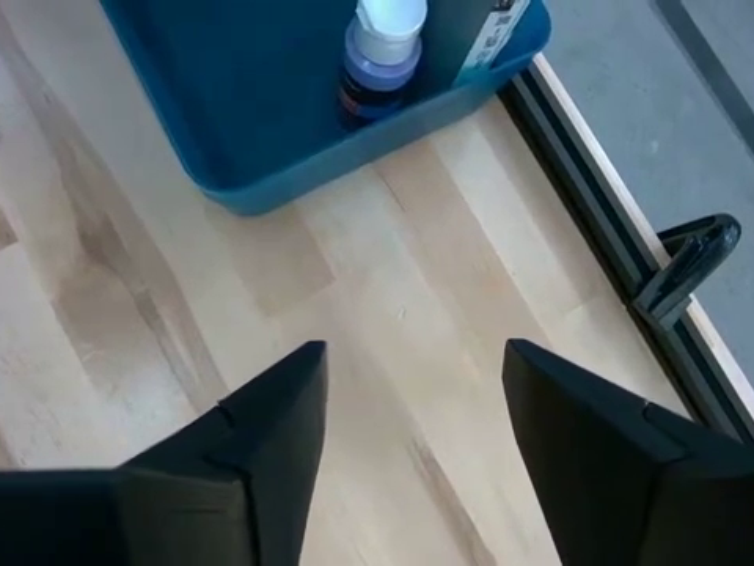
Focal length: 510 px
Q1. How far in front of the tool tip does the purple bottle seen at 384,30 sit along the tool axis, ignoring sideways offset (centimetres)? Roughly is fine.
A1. Around 12 cm to go.

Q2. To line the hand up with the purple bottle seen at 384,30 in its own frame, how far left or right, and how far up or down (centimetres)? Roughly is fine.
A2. You'd move 1 cm to the left and 8 cm up.

